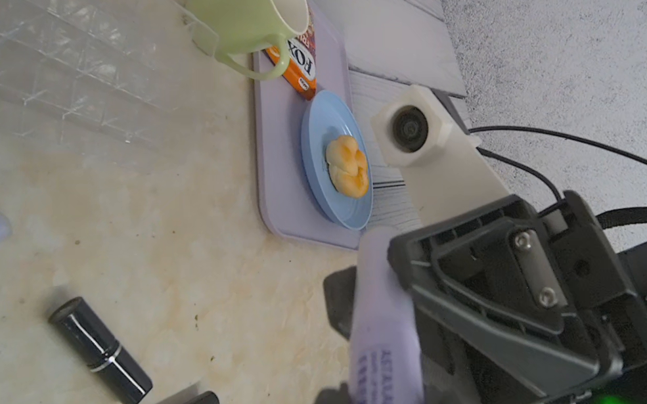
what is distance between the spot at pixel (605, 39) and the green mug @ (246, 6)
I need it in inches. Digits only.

23.0

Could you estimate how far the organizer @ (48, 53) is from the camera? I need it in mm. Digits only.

317

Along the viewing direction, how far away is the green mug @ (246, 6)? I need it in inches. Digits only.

16.0

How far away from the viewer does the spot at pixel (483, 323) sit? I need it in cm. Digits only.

12.5

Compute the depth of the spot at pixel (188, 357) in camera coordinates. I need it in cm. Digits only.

38.4

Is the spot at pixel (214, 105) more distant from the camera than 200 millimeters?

yes

